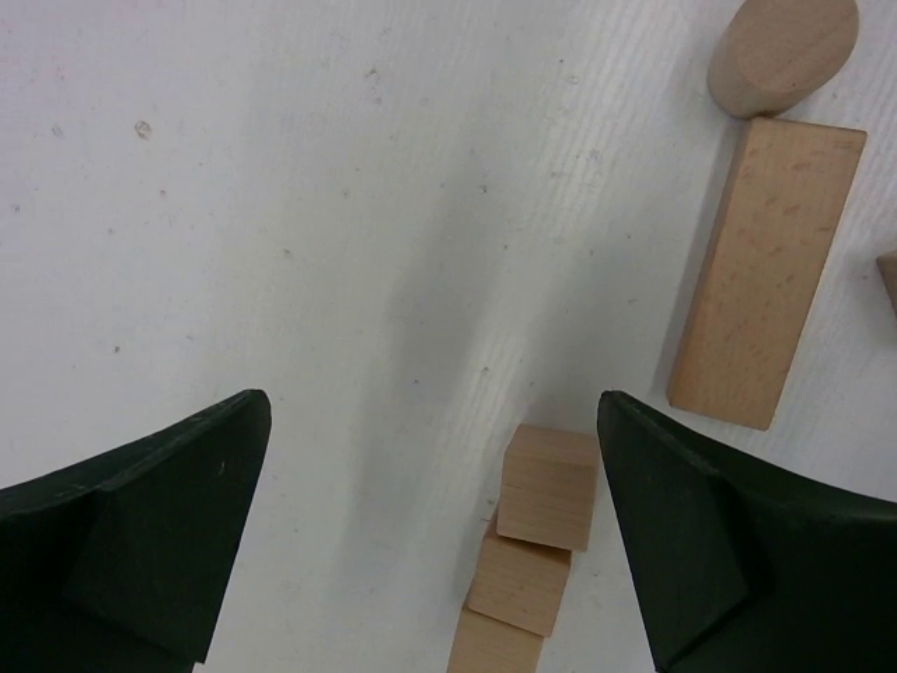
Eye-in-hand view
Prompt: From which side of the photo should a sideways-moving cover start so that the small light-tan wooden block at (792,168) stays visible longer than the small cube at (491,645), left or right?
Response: left

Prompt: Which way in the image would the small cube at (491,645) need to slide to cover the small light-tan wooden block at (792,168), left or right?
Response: right

